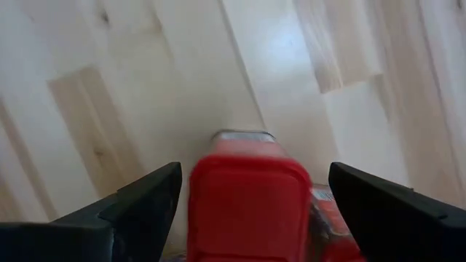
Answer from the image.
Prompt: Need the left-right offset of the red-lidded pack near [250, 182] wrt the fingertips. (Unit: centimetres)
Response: left 0.5 cm

